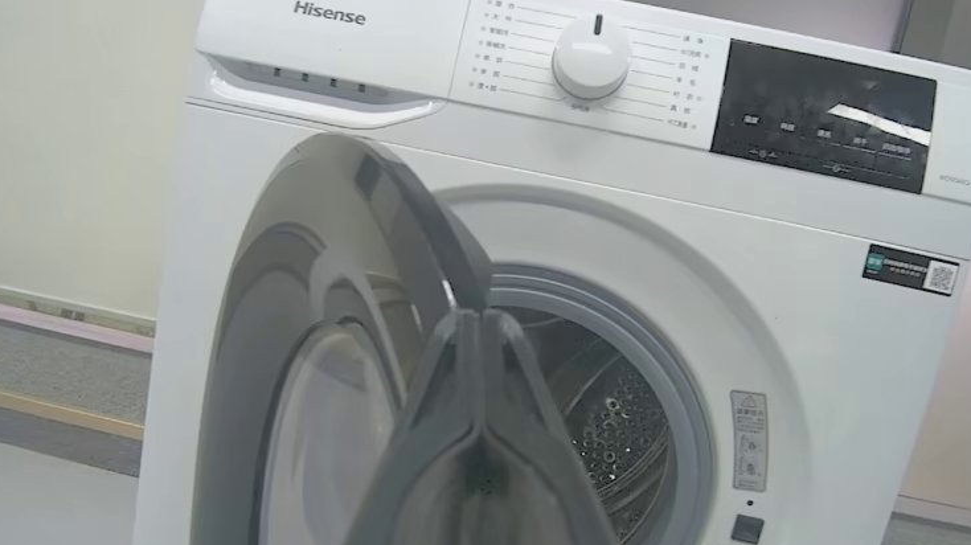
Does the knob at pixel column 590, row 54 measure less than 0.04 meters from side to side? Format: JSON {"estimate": false}
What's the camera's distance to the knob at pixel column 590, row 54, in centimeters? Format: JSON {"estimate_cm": 43.5}
